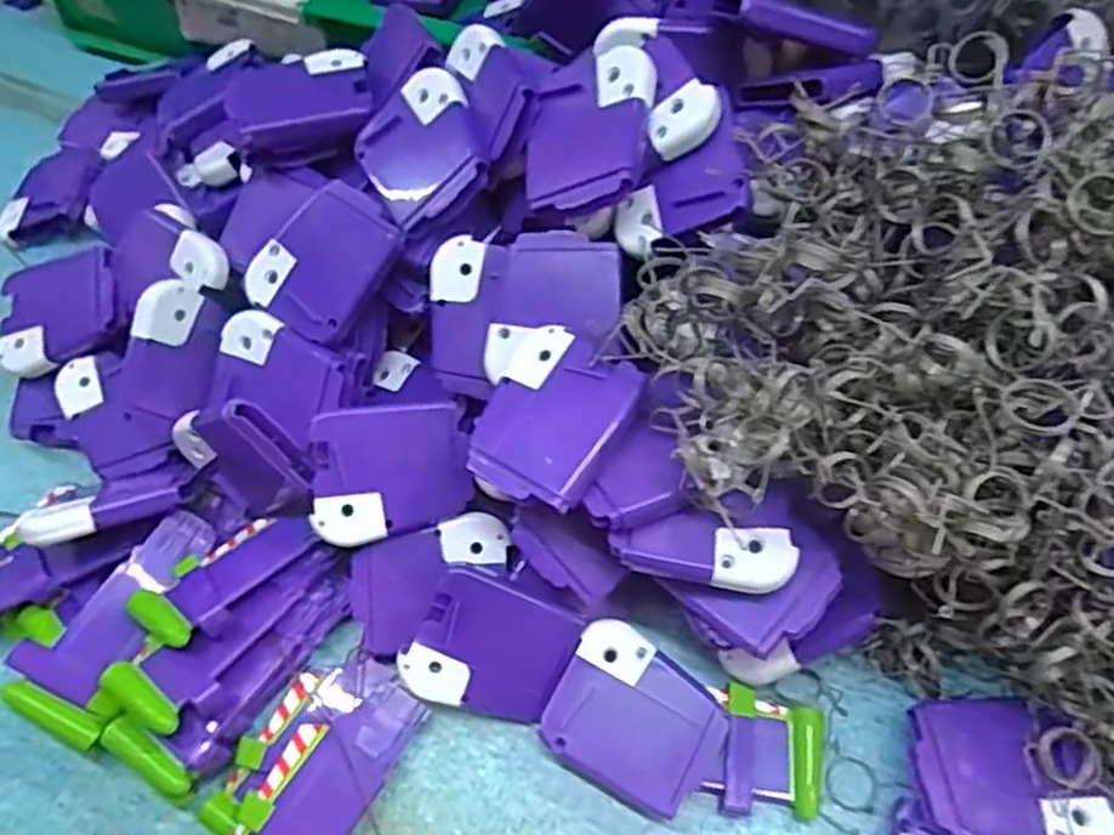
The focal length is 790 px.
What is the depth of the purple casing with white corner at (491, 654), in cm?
30.0
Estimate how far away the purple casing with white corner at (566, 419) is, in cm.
27.7
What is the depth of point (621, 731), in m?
0.286
